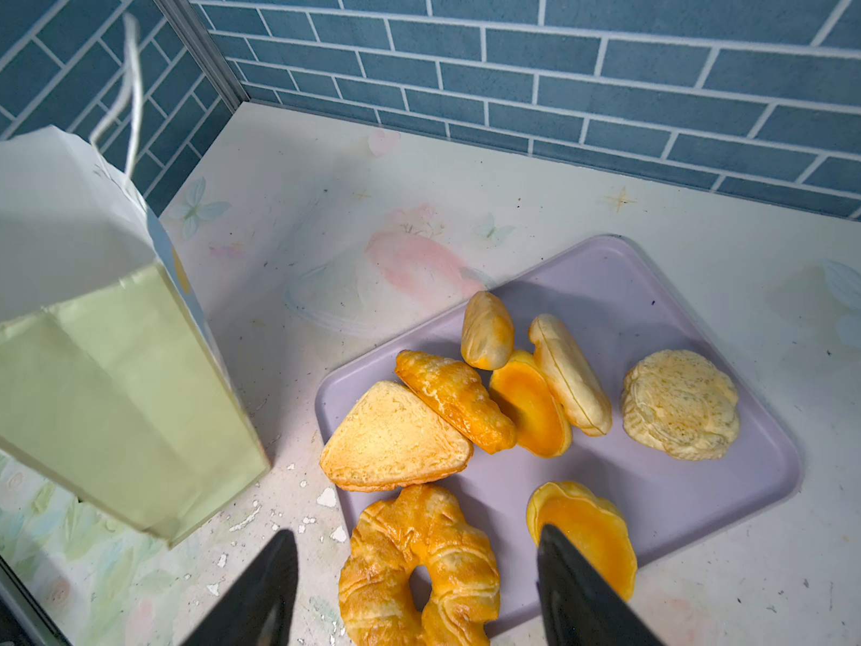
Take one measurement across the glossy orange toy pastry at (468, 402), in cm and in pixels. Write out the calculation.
Physical size ≈ 12.7 cm
Edges: (408, 350), (515, 443)
Size in the image = √((515 - 408)² + (443 - 350)²) = 142 px
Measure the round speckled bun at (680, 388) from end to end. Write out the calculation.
Physical size ≈ 8.3 cm
Edges: (680, 350), (680, 458)
Size in the image = 458 - 350 = 108 px
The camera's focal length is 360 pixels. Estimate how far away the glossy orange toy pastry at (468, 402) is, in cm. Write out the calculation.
Distance from the camera = focal length · physical size / size in the image = 360 · 12.7 / 142 = 32.2 cm
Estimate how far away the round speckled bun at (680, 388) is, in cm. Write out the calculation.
Distance from the camera = focal length · physical size / size in the image = 360 · 8.3 / 108 = 27.7 cm
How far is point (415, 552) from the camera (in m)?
0.31
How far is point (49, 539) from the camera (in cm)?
43.7
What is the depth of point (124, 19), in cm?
53.0
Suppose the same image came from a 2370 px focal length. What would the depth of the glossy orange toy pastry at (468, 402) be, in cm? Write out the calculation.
Distance from the camera = focal length · physical size / size in the image = 2370 · 12.7 / 142 = 212.0 cm
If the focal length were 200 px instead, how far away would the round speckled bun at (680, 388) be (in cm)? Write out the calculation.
Distance from the camera = focal length · physical size / size in the image = 200 · 8.3 / 108 = 15.4 cm
